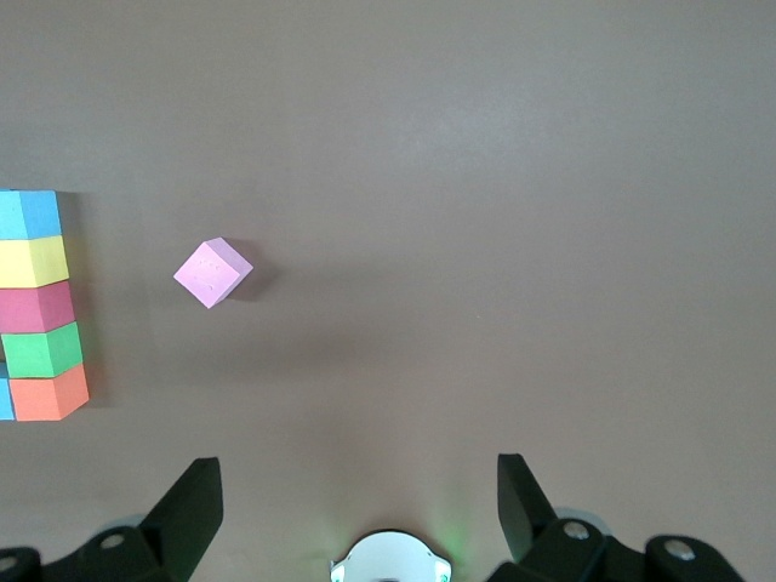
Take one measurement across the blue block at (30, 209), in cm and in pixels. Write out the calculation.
Real span ≈ 6.0 cm
Edges: (30, 190), (30, 238)
Span in the image = 238 - 190 = 48 px
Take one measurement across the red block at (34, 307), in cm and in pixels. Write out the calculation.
Real span ≈ 5.6 cm
Edges: (32, 288), (38, 331)
Span in the image = √((38 - 32)² + (331 - 288)²) = 43 px
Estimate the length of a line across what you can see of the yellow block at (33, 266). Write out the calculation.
Real span ≈ 5.8 cm
Edges: (31, 240), (35, 286)
Span in the image = √((35 - 31)² + (286 - 240)²) = 46 px
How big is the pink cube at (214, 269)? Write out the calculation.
Real span ≈ 7.6 cm
Edges: (191, 294), (233, 250)
Span in the image = √((233 - 191)² + (294 - 250)²) = 61 px
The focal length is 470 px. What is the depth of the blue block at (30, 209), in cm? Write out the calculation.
Depth = focal length × real span / span in the image = 470 × 6.0 / 48 = 58.8 cm
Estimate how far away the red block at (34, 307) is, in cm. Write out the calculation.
Depth = focal length × real span / span in the image = 470 × 5.6 / 43 = 61.2 cm
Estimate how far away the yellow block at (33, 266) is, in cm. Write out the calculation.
Depth = focal length × real span / span in the image = 470 × 5.8 / 46 = 59.3 cm
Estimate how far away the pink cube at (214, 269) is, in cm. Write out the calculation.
Depth = focal length × real span / span in the image = 470 × 7.6 / 61 = 58.6 cm
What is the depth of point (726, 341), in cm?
65.6
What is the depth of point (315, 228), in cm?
63.0
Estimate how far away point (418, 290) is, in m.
0.65
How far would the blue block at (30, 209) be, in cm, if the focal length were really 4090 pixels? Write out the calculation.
Depth = focal length × real span / span in the image = 4090 × 6.0 / 48 = 511.2 cm
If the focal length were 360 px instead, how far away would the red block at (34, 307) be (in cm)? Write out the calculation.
Depth = focal length × real span / span in the image = 360 × 5.6 / 43 = 46.9 cm
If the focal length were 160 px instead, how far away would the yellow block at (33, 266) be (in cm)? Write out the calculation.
Depth = focal length × real span / span in the image = 160 × 5.8 / 46 = 20.2 cm
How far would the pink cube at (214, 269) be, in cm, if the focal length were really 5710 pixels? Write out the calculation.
Depth = focal length × real span / span in the image = 5710 × 7.6 / 61 = 711.4 cm
